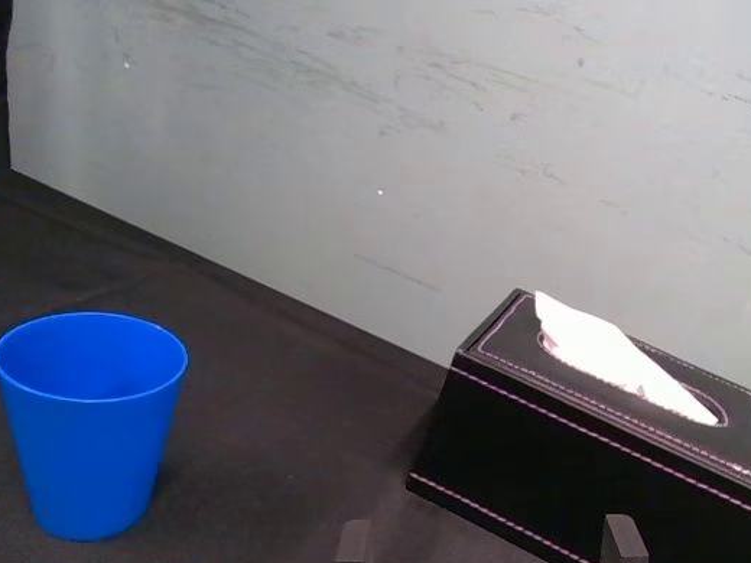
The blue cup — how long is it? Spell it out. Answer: Nine centimetres.
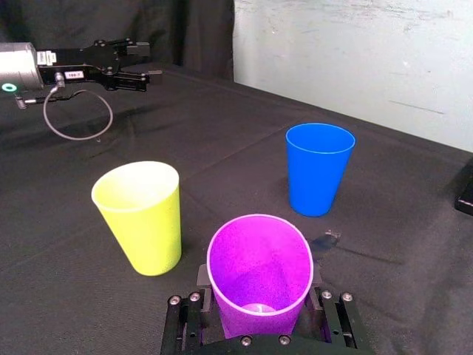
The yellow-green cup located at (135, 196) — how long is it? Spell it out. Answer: Nine centimetres.
